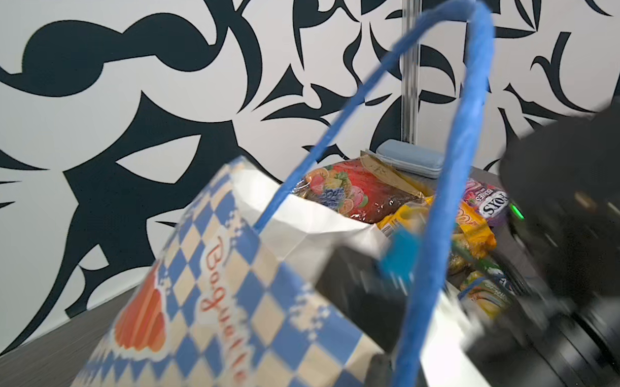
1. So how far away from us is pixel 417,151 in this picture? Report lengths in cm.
75.4 cm.
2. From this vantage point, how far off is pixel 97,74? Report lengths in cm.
51.6 cm.
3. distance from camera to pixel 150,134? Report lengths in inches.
22.6 in.
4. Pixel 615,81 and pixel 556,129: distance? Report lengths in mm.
626 mm.
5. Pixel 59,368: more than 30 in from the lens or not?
No.
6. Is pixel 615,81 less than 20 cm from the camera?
No.
